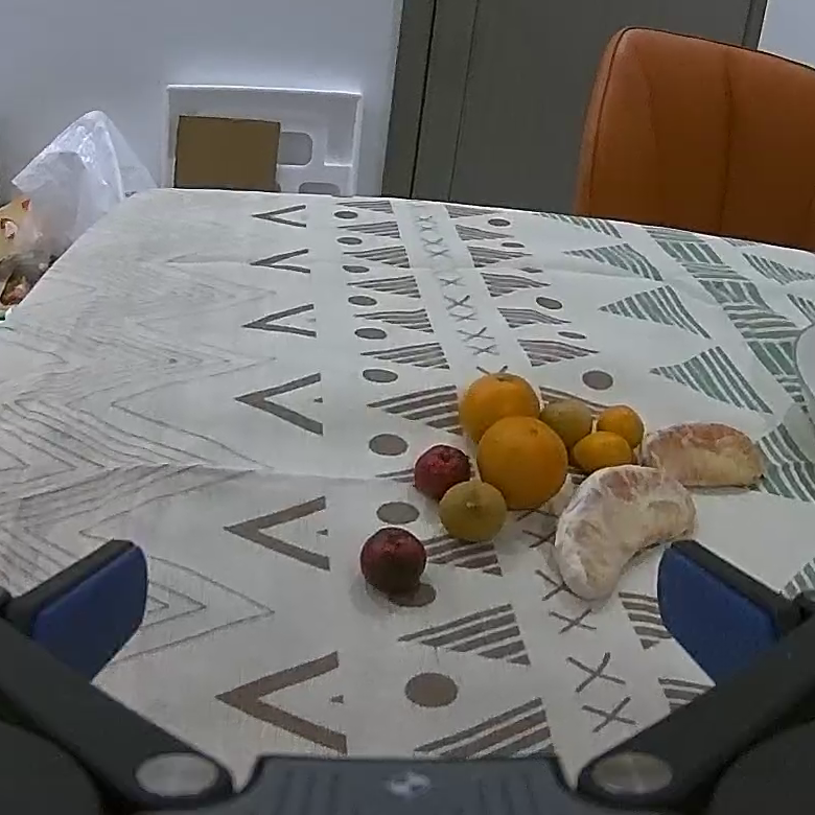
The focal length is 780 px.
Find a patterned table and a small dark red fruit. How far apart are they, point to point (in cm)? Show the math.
Patterned table: at (165, 396), depth ≈ 38.6 cm
Small dark red fruit: at (392, 559), depth ≈ 29.8 cm
Gap across the image ≈ 13.2 cm
Depth gap = 38.6 − 29.8 = 8.8 cm
Distance = √(gap across the image² + depth gap²) = √(13.2² + 8.8²) = 15.9 cm
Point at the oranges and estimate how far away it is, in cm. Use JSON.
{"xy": [522, 462], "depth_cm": 34.0}
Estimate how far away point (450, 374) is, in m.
0.428
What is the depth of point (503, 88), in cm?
178.3
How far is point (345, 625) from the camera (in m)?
0.284
